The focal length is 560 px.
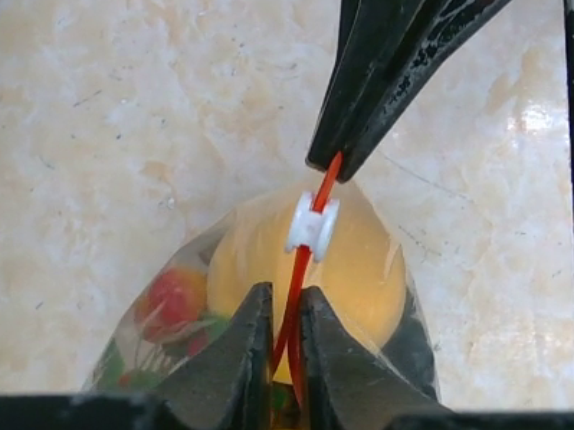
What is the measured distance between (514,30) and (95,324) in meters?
0.345

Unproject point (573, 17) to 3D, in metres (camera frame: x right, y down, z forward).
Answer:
(0.185, -0.128, 0.365)

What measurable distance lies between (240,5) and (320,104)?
0.094 metres

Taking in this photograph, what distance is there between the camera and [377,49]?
0.370ft

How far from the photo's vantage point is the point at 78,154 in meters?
0.406

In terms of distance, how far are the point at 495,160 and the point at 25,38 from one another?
0.352m

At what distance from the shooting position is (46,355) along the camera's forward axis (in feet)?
1.281

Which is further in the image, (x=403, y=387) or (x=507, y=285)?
(x=507, y=285)

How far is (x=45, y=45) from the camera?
42.1 cm

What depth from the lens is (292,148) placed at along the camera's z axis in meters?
0.383

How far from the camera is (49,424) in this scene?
34 mm

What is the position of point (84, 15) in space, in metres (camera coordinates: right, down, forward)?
(-0.151, -0.149, 0.419)

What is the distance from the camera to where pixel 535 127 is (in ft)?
1.185

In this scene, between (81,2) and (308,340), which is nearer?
(308,340)

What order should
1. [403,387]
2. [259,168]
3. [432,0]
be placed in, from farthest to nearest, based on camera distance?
[259,168], [432,0], [403,387]

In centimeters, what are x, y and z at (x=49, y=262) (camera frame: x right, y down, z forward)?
(-17.0, 3.4, 39.9)

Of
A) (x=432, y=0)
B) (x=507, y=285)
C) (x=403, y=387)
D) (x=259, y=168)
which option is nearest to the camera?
(x=403, y=387)

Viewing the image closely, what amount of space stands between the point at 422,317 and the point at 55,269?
0.838 feet

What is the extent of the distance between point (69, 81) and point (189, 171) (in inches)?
4.61

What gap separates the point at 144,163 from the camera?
39.8 centimetres

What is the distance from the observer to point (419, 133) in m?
0.372

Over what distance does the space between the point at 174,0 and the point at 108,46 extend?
0.059 meters
